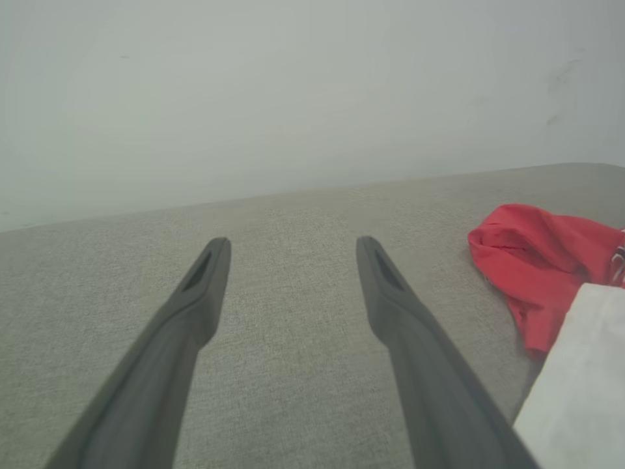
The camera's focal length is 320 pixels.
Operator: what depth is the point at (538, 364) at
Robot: About 20.7 cm
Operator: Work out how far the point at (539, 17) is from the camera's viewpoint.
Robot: About 57.9 cm
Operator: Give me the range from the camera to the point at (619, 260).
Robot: About 22.4 cm
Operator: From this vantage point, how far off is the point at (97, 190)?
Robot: About 53.4 cm
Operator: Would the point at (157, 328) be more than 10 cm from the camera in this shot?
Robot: No
